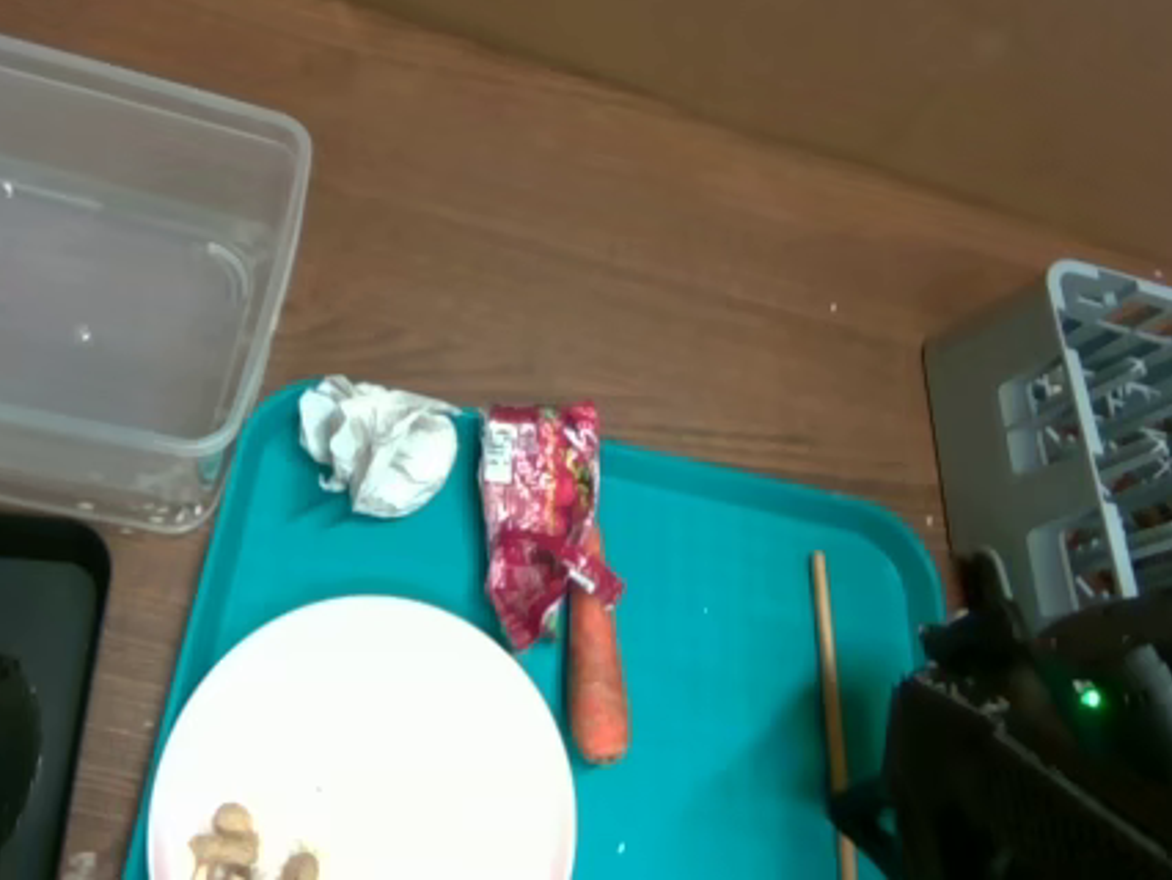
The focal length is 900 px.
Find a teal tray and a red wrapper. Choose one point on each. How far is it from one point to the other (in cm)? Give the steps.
Teal tray: at (711, 807), depth: about 44.5 cm
Red wrapper: at (537, 438), depth: about 47.7 cm
Difference across the image: about 20.1 cm
Depth difference = 47.7 - 44.5 = 3.2 cm
Total distance = sqrt(difference across the image^2 + depth difference^2) = sqrt(20.1^2 + 3.2^2) = 20.4 cm
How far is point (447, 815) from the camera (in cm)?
40.6
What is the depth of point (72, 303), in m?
0.476
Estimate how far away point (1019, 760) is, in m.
0.074
